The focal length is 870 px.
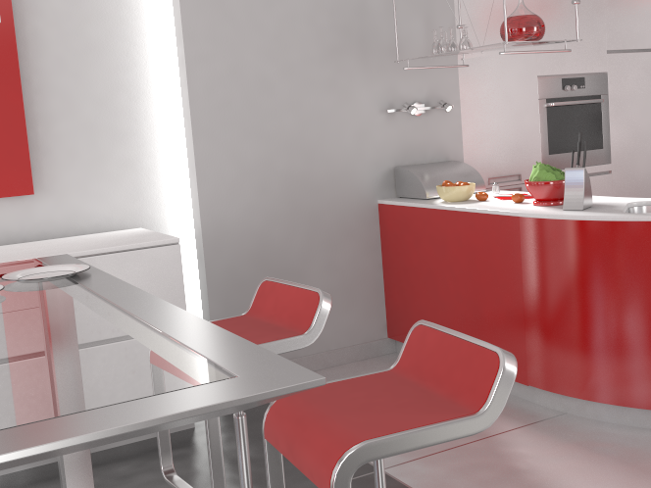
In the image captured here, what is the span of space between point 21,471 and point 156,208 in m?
1.45

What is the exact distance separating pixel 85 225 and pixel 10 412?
329 centimetres

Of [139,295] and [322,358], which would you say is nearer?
[139,295]

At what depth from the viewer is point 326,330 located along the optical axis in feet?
15.7

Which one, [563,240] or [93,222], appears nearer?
[563,240]

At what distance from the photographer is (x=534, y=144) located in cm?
534

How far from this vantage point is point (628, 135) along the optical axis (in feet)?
18.7

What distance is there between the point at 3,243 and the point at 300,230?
4.83 feet

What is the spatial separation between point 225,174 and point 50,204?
2.81 feet

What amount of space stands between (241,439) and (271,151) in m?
2.18

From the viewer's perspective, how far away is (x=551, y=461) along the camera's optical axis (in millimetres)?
3294

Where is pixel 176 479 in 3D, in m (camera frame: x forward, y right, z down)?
(2.68, -0.45, 0.72)

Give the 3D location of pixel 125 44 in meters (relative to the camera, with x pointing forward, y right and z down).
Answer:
(4.34, -0.99, -0.99)

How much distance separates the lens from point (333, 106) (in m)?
4.67

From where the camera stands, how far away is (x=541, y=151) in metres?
5.38

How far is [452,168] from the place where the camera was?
4.84 m

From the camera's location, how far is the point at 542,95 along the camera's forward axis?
5.34 m

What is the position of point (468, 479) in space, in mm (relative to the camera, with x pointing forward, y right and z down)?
(3198, 523, 863)

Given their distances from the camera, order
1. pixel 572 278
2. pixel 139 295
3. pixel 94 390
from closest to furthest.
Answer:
pixel 94 390, pixel 139 295, pixel 572 278

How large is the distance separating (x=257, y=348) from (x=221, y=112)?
3151 millimetres

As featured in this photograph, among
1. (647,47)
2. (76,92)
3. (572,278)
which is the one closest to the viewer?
(572,278)

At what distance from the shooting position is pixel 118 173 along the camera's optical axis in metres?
4.38

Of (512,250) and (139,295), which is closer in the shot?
(139,295)
